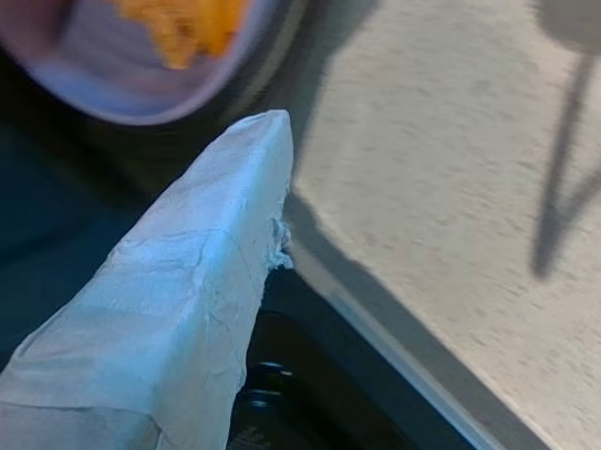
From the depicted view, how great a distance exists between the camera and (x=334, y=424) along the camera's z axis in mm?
304

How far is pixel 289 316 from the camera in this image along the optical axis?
32.6cm

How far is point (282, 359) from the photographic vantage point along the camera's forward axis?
12.53 inches

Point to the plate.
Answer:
(106, 50)

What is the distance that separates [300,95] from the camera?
0.29 meters
